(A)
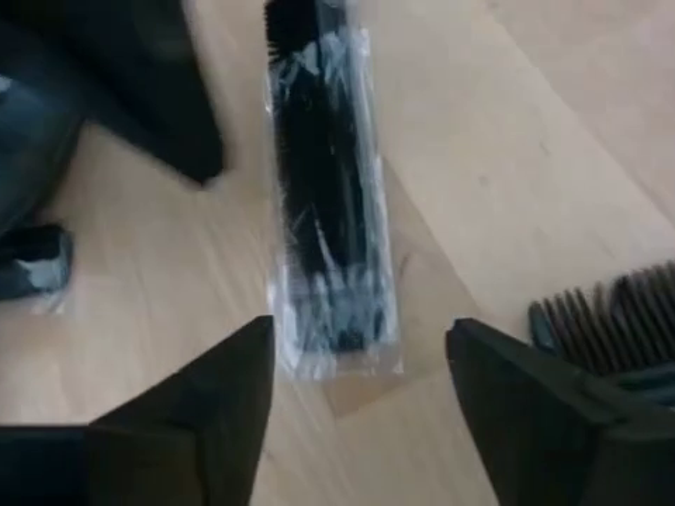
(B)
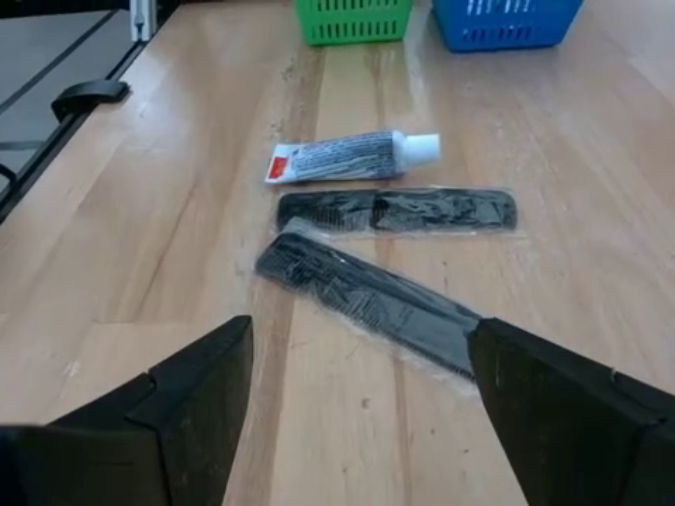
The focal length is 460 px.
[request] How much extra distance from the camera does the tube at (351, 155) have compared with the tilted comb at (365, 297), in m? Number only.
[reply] 0.047
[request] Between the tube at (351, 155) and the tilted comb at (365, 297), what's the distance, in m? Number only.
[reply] 0.088
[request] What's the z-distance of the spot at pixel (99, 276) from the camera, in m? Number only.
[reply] 0.226
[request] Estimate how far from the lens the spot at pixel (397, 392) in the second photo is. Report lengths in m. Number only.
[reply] 0.175
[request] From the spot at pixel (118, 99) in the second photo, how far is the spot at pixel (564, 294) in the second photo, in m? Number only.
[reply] 0.344
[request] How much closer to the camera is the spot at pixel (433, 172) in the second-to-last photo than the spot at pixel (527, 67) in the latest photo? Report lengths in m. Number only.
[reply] 0.225
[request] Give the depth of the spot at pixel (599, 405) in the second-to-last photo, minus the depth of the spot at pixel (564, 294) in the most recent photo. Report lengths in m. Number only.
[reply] -0.137
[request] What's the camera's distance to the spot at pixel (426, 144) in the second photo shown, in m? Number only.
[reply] 0.251
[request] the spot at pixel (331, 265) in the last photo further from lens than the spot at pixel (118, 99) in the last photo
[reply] No
